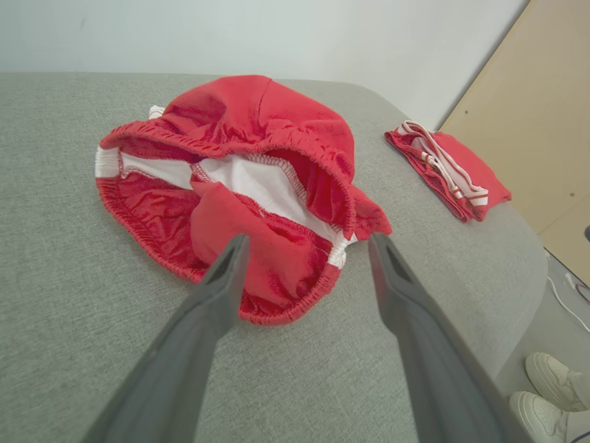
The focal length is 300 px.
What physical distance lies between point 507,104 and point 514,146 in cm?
15.4

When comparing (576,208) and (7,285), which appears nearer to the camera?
(7,285)

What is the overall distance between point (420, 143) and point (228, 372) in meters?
0.370

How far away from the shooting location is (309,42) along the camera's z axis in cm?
63.7

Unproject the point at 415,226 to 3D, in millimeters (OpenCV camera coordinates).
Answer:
(132, 5, 321)

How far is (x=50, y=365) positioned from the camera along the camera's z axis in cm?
13.9

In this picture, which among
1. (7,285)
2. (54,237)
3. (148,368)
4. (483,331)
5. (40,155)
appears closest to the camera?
(148,368)

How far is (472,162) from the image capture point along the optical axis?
440 mm

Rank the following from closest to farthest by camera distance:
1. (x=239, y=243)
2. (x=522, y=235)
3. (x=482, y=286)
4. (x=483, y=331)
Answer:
1. (x=239, y=243)
2. (x=483, y=331)
3. (x=482, y=286)
4. (x=522, y=235)

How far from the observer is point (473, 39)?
0.975 m

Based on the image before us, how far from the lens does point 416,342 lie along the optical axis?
0.067 meters

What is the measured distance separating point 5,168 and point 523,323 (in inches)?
18.87

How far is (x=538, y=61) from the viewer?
37.17 inches

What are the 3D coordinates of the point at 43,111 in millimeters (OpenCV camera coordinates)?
(-210, -92, 251)

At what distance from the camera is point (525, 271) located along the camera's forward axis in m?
0.367

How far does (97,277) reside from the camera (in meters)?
0.171

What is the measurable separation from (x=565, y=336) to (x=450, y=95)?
3.039ft

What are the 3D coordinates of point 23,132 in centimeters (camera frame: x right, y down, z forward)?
(-20.5, -6.7, 22.6)

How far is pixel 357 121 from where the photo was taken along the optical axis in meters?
0.450

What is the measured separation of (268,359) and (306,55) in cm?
65.6

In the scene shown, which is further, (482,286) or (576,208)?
(576,208)

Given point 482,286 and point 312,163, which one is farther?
point 482,286

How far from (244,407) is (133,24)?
529mm
